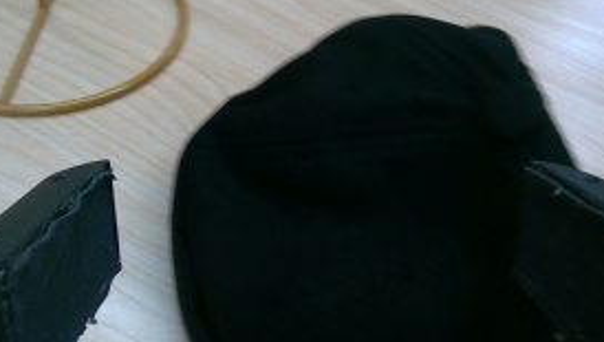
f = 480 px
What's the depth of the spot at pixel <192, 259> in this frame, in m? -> approximately 0.178 m
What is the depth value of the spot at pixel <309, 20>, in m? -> approximately 0.308 m
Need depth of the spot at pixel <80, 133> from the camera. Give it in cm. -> approximately 22.2 cm
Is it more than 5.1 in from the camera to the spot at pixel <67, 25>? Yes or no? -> yes
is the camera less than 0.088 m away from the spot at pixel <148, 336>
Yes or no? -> no
